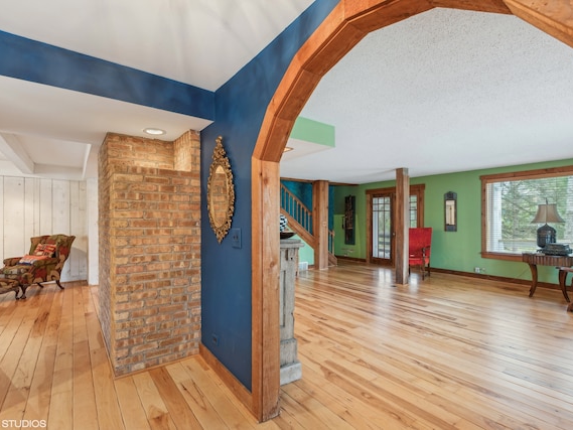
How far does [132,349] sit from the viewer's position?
99.0 inches

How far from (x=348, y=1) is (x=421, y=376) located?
2637 millimetres

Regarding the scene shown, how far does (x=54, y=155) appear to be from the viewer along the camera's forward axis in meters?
4.85

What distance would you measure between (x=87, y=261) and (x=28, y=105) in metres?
5.11

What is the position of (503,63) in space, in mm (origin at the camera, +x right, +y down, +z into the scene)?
(1479, -1031, 2029)

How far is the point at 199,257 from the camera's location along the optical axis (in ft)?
9.29

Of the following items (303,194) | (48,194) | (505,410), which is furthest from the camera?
(303,194)

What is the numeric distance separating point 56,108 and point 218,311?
198 centimetres

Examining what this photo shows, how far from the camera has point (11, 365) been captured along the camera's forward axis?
2.60 meters

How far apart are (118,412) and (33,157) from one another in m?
4.92

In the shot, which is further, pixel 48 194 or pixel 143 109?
pixel 48 194

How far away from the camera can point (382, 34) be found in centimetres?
174

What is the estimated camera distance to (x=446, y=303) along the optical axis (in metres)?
4.45

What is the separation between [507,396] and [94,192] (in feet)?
22.3

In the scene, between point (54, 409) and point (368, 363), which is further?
point (368, 363)

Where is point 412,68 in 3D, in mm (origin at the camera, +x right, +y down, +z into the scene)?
(892, -1033, 2107)

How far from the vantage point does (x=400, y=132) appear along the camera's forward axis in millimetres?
3577

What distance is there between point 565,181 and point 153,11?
652 centimetres

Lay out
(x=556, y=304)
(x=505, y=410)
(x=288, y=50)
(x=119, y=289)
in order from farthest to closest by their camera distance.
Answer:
(x=556, y=304) → (x=119, y=289) → (x=505, y=410) → (x=288, y=50)

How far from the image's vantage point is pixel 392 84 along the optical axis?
2.34 m

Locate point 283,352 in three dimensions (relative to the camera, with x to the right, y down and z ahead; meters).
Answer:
(-0.02, 1.10, 2.37)

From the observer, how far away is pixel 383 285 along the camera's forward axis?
5.64 meters
